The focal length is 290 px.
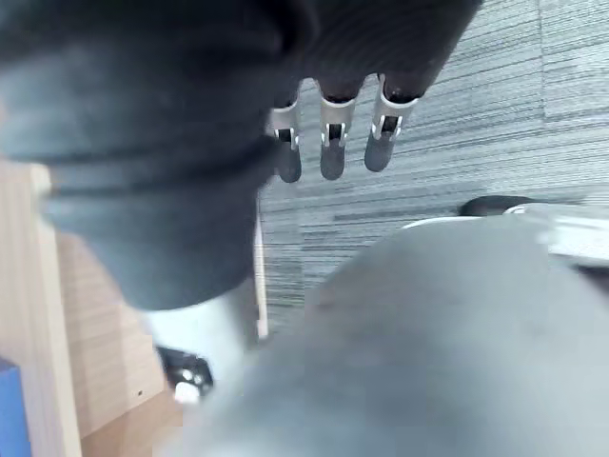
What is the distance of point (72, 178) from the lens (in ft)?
0.145

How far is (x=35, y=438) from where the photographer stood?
0.439 metres

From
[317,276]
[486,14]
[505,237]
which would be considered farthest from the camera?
[317,276]

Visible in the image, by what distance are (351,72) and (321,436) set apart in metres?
0.076

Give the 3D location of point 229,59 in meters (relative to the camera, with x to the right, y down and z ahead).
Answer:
(-0.009, -0.023, 0.037)

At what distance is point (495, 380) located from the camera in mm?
69

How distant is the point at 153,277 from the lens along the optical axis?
0.229ft

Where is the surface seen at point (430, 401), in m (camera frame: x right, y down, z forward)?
(0.030, 0.037, 0.065)

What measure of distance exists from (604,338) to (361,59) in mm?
101

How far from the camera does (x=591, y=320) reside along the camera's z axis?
85mm

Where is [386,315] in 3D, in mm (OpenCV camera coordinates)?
(28, 23, 88)

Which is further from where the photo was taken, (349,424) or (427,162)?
(427,162)

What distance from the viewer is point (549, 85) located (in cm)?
47.1

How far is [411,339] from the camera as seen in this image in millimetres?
80

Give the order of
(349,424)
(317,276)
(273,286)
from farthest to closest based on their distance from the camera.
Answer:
(273,286) → (317,276) → (349,424)

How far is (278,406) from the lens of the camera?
0.221 ft

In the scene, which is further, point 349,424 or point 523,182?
point 523,182

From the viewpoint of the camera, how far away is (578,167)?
46.4 cm

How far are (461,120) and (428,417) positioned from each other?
611 millimetres

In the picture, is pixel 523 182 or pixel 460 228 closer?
pixel 460 228

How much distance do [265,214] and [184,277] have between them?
0.716 meters

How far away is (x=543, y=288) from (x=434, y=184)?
525 mm

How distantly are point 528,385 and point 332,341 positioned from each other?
0.047 meters
